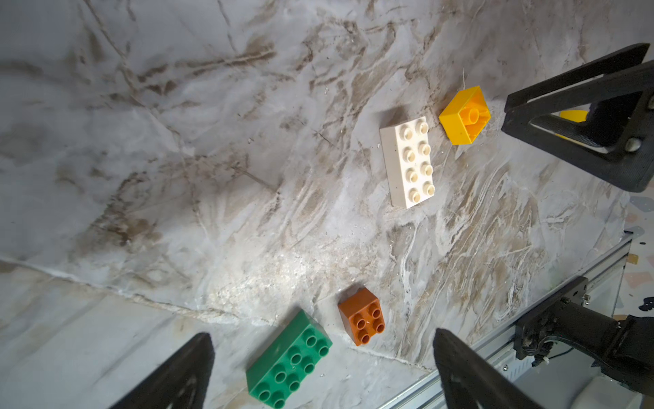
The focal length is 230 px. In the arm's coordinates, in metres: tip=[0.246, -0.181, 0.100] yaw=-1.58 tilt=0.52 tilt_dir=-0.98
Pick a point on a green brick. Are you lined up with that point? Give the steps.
Green brick: pixel (284, 364)
Spot straight below the gripper: (271, 260)
Gap right in the picture ≈ 0.004 m
Gap up in the picture ≈ -0.075 m
Picture right, in the arm's axes = (cos(yaw), sin(yaw)) = (cos(-1.58), sin(-1.58)) = (-0.009, -1.000)
Picture up, in the arm's axes = (-sin(yaw), cos(yaw)) = (1.000, -0.009)
Move = gap right × picture right + gap up × picture up = 0.004 × (-0.009, -1.000) + (-0.075) × (1.000, -0.009) = (-0.075, -0.003) m
New position = tip + move = (0.246, -0.181) + (-0.075, -0.003) = (0.171, -0.184) m
Distance to move = √((-0.075)² + (-0.003)²) = 0.075 m
Lined up (within 0.02 m)? 0.075 ≥ 0.02, so no
